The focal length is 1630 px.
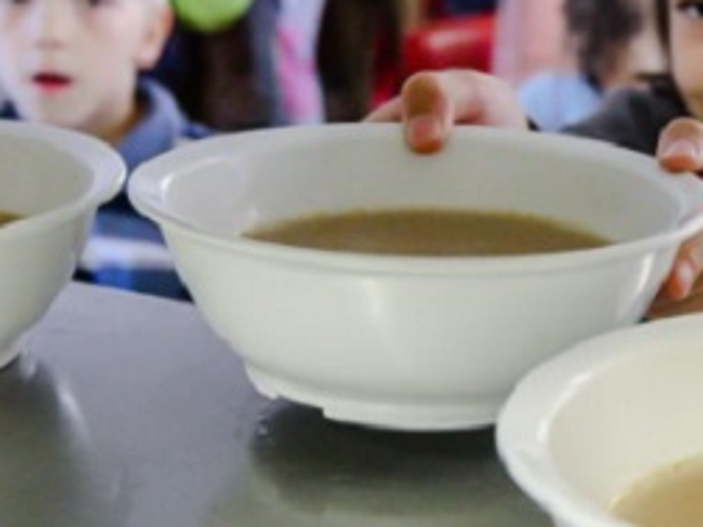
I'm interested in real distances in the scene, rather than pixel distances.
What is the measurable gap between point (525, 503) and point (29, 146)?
352 mm

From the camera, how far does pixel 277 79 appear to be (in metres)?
2.40

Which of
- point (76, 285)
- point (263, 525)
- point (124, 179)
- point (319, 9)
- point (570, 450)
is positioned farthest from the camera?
point (319, 9)

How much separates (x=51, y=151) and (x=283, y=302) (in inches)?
8.9

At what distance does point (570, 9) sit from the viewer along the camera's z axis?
6.58 ft

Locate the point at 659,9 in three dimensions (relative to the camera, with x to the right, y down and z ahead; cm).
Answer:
(35, -29, 182)

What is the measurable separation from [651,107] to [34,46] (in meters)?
1.00

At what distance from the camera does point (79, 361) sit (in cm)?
88

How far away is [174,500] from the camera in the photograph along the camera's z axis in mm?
725

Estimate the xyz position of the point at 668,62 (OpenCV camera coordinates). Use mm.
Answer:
(356, -226, 1820)

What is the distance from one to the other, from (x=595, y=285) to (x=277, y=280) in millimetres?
136

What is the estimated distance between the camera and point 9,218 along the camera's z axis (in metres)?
0.89

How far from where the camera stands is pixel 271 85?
94.9 inches

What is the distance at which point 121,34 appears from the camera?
7.84ft

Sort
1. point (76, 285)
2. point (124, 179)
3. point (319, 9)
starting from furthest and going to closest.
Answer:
1. point (319, 9)
2. point (76, 285)
3. point (124, 179)

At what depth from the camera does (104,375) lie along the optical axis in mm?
859

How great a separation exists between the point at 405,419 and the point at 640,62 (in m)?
1.22

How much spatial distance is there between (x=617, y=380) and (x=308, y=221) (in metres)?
0.28

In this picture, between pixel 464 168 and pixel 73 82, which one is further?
pixel 73 82

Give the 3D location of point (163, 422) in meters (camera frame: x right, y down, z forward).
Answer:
(-0.09, 0.08, 0.80)

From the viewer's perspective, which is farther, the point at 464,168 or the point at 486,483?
the point at 464,168

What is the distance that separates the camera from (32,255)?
0.80 meters

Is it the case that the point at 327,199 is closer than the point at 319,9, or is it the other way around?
the point at 327,199
